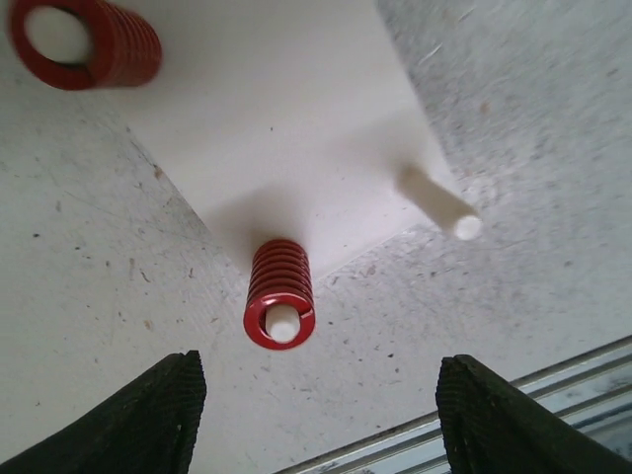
I need the actual distance from the white plate at (296, 99) to the red spring at (279, 272), not the on-screen one. In millimeters, please. Digits only.
79
depth from camera for the red spring at (279, 272)
In millimeters, please. Digits only.
167
Estimate how far pixel (502, 29) lies from pixel (296, 385) in the physical scene. In millimeters, please. Digits only.
236
Which has the larger distance to the camera, the white plate at (296, 99) or pixel (127, 339)?
pixel (127, 339)
Pixel (337, 85) closer than 90 mm to the lens? Answer yes or no.
No.
What's the z-distance of pixel (502, 29) from the camera? In millimeters, please. Digits only.
185
Would you say pixel (185, 92) is behind pixel (296, 385), depth-wise, from the camera's view? Answer yes or no.
No.
Now find how far pixel (337, 85) is from pixel (127, 339). In millimeters, please. Digits only.
188
